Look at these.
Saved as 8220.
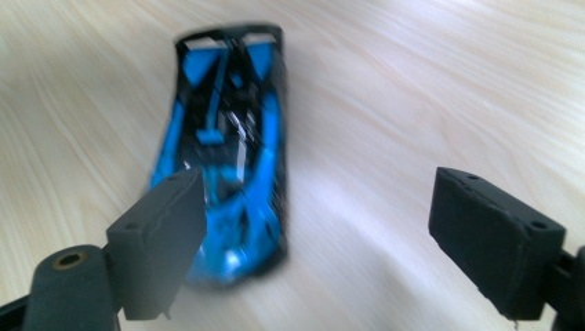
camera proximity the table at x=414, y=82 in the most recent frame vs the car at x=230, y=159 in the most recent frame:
car
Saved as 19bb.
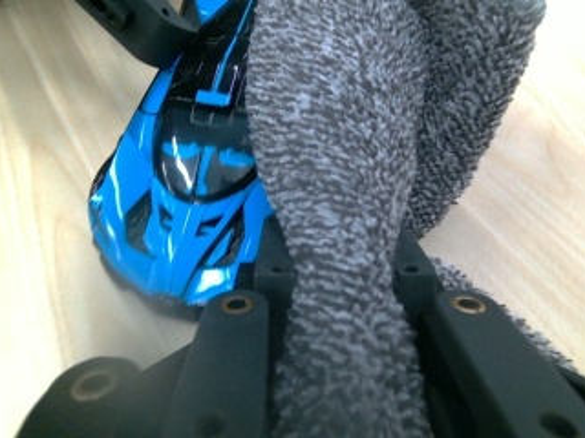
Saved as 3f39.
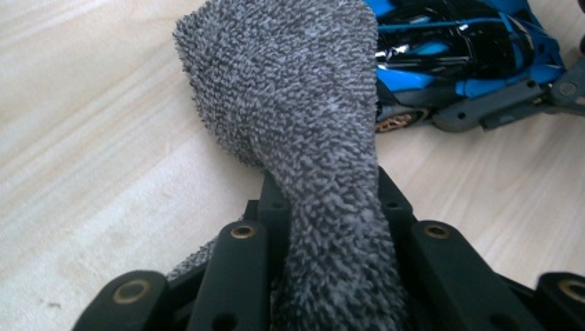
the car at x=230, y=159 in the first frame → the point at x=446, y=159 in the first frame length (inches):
4.4
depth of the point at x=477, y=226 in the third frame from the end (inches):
2.5
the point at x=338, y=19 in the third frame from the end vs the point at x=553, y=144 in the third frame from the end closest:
point at x=553, y=144 in the third frame from the end
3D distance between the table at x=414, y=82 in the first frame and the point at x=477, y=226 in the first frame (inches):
5.7
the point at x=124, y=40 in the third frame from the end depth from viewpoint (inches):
9.7
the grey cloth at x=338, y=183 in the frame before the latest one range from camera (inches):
3.1
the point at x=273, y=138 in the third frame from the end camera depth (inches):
5.8
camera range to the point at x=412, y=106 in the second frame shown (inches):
3.5
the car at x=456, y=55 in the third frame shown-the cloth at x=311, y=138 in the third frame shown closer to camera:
cloth
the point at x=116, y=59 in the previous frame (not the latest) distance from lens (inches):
7.3
